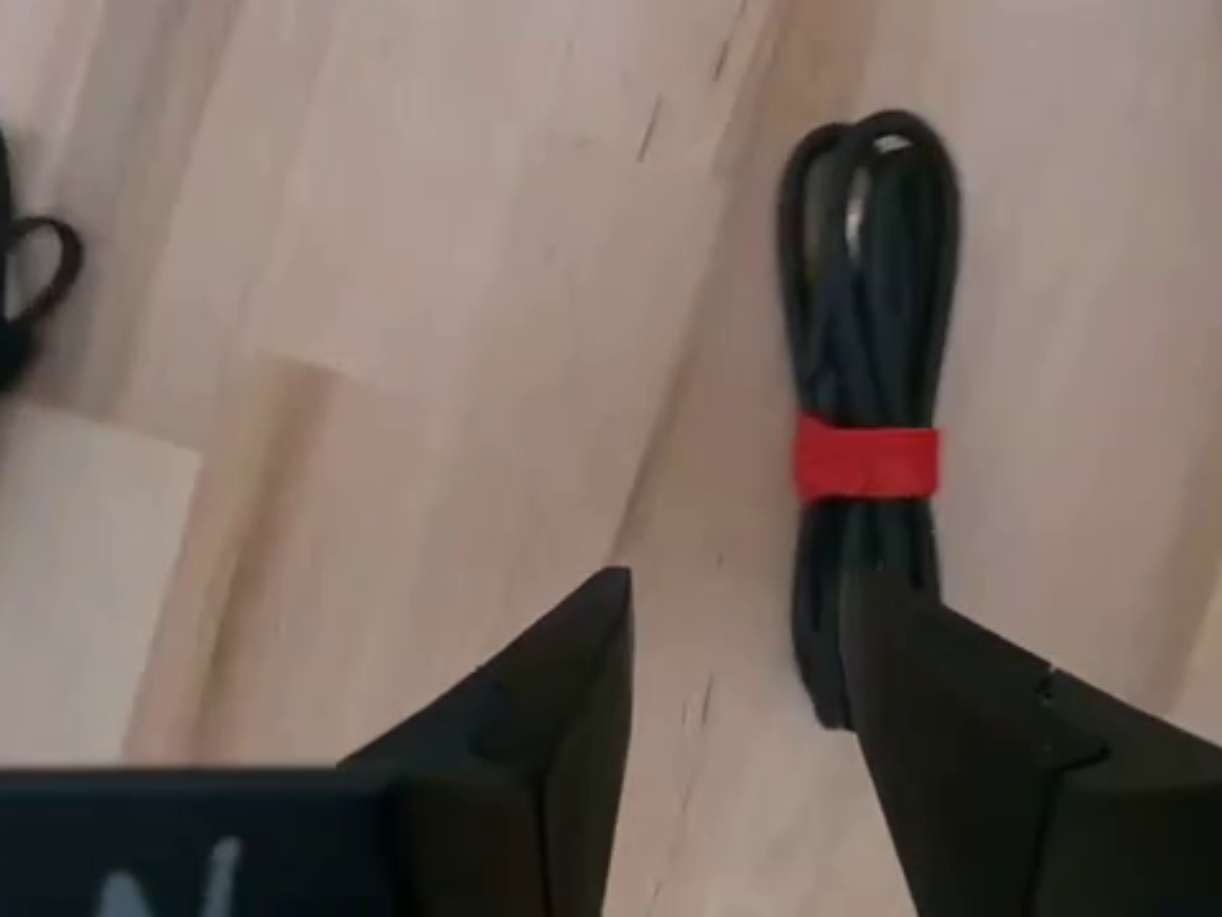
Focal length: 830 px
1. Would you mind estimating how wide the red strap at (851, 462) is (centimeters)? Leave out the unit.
1.4
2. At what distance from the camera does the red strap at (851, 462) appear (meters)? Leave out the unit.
0.163
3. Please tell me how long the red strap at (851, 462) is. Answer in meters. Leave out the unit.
0.028
